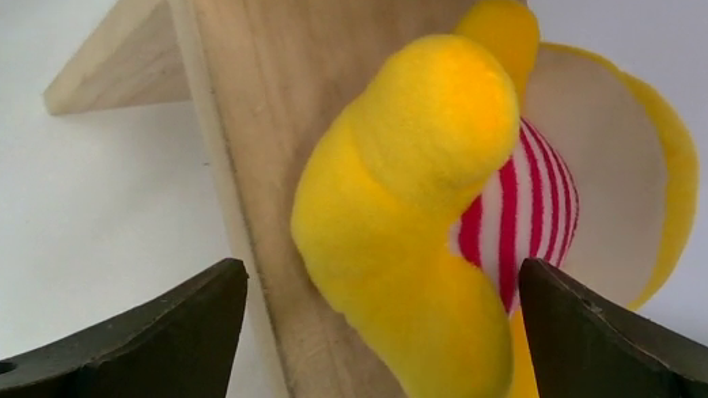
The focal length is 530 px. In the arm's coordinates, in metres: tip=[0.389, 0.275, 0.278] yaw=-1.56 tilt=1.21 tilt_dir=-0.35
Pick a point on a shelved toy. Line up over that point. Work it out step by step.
Shelved toy: at (416, 178)
Where the gripper would land: (355, 269)
Offset right in the picture: about -0.003 m
Offset up in the picture: about 0.023 m
Picture right, in the arm's axes = (cos(yaw), sin(yaw)) = (cos(-1.56), sin(-1.56)) = (0.011, -1.000)
Picture up, in the arm's axes = (-sin(yaw), cos(yaw)) = (1.000, 0.011)
Move = offset right * picture right + offset up * picture up = -0.003 * (0.011, -1.000) + 0.023 * (1.000, 0.011) = (0.023, 0.003) m
Target = tip + move = (0.389, 0.275) + (0.023, 0.003) = (0.412, 0.278) m
Distance to move = sqrt(0.023^2 + 0.003^2) = 0.023 m
Lined up to begin with (within 0.02 m)? 0.023 >= 0.02, so no
